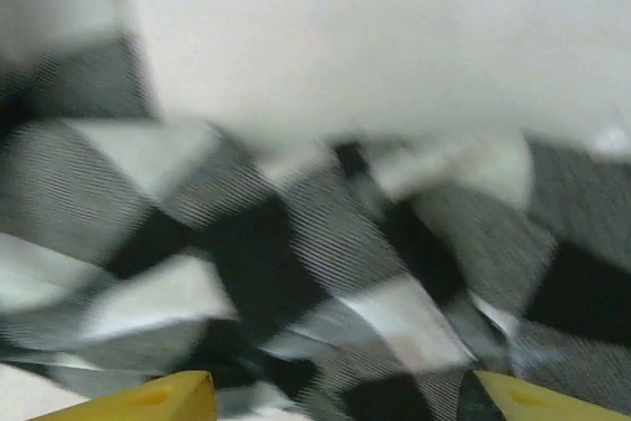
Prompt: how far from the bunched sleeve near (348, 281) are the gripper tips right now
Response: 3.6 centimeters

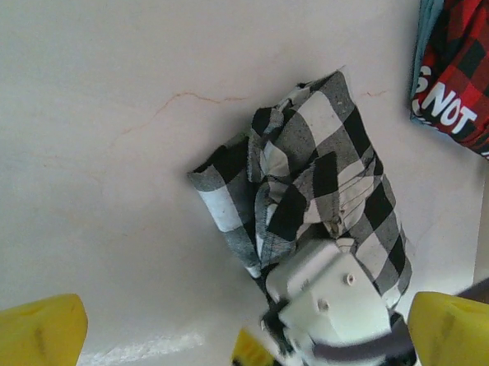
Prompt: how far from the black-and-white checked shirt near (306, 182) are the gripper tips right now
Response: 16.4 centimeters

